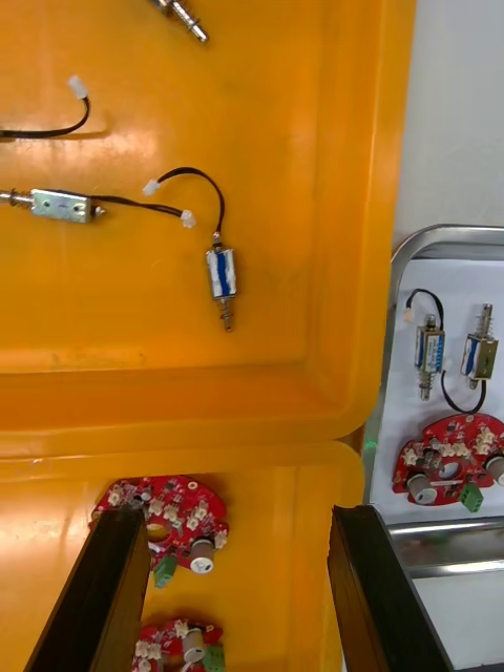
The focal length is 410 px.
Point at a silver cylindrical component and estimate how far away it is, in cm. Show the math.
Pixel: (420, 488)
Edge pixels: (412, 496), (430, 484)
Apparent span = √((430 - 412)² + (496 - 484)²) = 22 px
True span ≈ 1.6 cm
Depth = focal length × true span / apparent span = 410 × 1.6 / 22 = 29.8 cm
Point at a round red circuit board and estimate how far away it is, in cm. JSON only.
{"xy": [152, 645], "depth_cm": 30.4}
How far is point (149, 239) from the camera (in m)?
0.246
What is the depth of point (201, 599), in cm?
31.7
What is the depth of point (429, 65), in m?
0.246
